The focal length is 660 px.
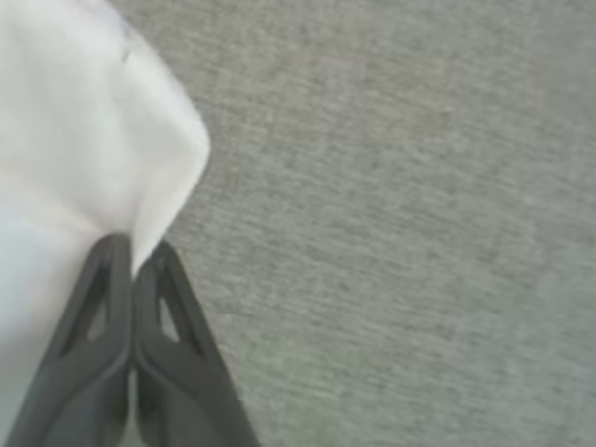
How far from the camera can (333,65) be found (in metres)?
0.112

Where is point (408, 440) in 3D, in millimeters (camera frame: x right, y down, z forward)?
(17, 36, 119)

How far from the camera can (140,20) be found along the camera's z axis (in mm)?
99

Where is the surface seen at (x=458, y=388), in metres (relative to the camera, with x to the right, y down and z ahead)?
(0.025, 0.027, 0.123)

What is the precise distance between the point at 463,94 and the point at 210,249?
0.168 ft

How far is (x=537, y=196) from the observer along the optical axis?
128 mm

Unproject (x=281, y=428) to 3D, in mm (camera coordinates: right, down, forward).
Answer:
(-3, 33, 110)

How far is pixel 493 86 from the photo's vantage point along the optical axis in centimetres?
12.4

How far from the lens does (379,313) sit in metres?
0.116

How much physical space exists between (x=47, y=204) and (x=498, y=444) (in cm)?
8.6

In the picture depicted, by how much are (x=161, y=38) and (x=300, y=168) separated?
30 millimetres

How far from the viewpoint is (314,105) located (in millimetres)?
111

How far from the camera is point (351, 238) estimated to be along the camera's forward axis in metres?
0.114

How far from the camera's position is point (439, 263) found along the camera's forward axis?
0.395 ft

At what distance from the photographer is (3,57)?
0.087 m

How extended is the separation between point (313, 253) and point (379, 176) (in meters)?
0.017
